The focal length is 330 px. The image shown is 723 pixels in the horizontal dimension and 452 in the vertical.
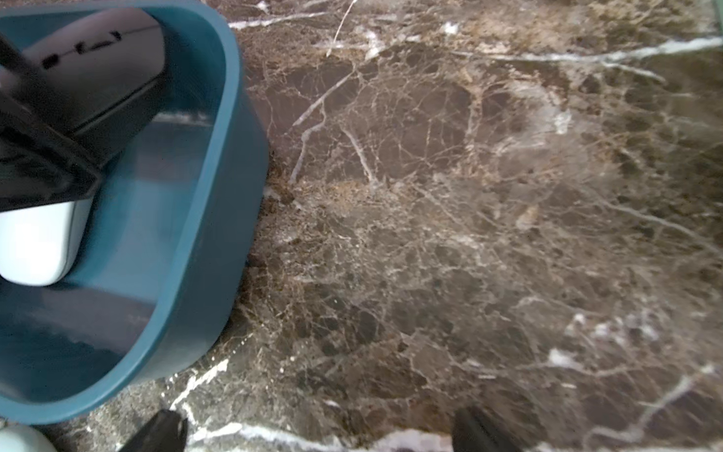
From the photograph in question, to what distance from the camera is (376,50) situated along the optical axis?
0.663ft

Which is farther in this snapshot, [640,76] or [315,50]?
[315,50]

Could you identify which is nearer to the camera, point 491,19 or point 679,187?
point 679,187

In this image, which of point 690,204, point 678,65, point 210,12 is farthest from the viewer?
point 678,65

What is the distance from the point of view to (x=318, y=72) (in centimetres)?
20.3

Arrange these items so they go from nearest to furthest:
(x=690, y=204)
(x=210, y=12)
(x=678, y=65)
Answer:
(x=210, y=12)
(x=690, y=204)
(x=678, y=65)

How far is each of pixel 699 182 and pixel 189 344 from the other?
218 millimetres

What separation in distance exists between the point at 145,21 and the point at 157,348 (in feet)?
0.434

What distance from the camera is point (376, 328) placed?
0.154 m

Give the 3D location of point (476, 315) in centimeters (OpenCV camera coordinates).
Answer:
(4.8, 3.6, 15.2)

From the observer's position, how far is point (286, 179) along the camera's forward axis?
18.2 centimetres

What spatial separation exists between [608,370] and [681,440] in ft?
0.089

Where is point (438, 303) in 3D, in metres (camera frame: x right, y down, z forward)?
(0.033, 0.033, 0.155)

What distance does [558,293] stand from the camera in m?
0.152

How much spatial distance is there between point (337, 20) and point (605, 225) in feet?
0.580

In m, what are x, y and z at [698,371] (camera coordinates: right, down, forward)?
(0.121, 0.050, 0.140)

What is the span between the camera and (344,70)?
20.0cm

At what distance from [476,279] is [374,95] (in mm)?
107

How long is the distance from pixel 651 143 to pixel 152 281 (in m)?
0.249

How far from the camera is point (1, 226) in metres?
0.167

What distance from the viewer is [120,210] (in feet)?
0.610

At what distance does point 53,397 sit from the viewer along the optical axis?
0.315ft
